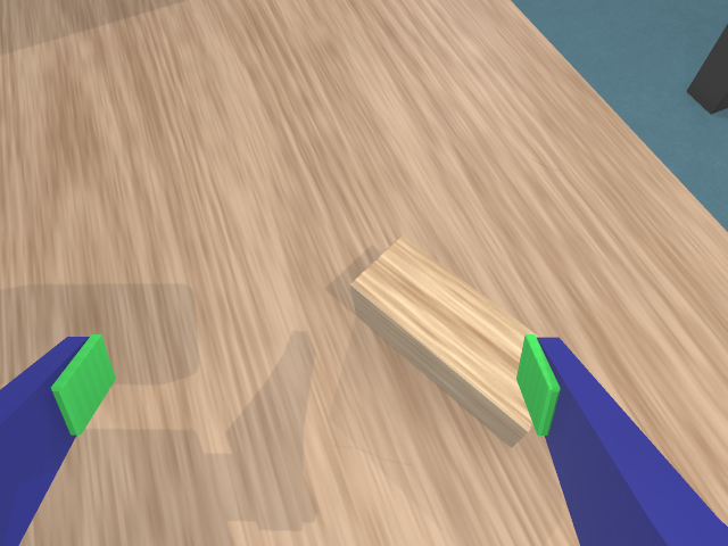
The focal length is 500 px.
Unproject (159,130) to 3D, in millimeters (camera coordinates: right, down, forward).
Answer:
(-140, -98, 344)

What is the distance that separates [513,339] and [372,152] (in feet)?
0.524

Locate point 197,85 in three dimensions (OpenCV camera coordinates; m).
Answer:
(-0.120, -0.135, 0.363)

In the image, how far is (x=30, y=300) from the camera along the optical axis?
0.285m

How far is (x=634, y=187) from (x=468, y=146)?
0.100 meters

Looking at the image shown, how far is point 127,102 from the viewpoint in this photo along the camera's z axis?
359mm

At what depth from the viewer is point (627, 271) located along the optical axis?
268 mm

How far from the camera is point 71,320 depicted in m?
0.277

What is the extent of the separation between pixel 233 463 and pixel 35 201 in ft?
0.713

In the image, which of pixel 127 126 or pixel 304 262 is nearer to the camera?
pixel 304 262

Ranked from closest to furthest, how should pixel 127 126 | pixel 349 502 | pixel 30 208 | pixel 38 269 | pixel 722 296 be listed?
1. pixel 349 502
2. pixel 722 296
3. pixel 38 269
4. pixel 30 208
5. pixel 127 126

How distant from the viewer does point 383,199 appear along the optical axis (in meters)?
0.302

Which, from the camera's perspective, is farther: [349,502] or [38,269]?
[38,269]

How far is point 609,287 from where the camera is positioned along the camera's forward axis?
264 mm

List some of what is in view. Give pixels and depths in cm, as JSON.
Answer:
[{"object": "block", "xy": [447, 333], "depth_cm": 21.9}]

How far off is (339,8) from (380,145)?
0.486 feet

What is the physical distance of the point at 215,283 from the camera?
0.282m

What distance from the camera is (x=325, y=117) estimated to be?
0.339m
